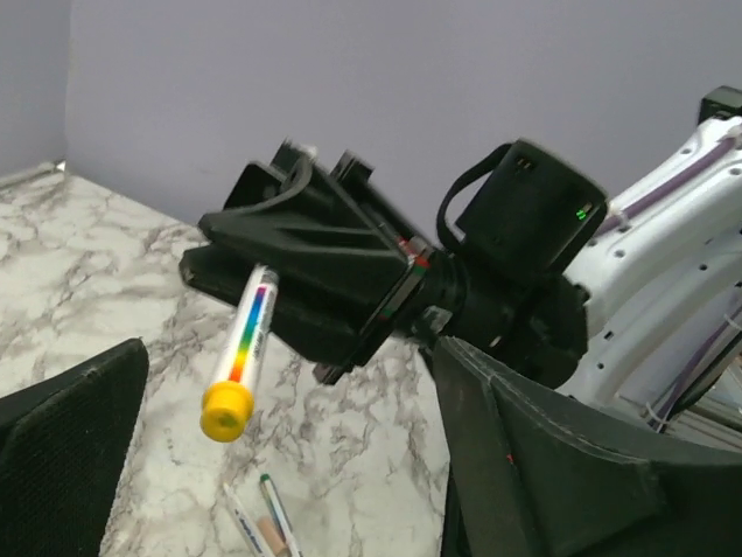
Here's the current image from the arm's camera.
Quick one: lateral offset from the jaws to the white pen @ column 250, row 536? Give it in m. left 0.045
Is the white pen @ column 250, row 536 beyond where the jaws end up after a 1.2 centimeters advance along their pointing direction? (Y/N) Y
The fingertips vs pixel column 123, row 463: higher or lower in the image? higher
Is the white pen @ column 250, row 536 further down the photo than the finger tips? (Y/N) Y
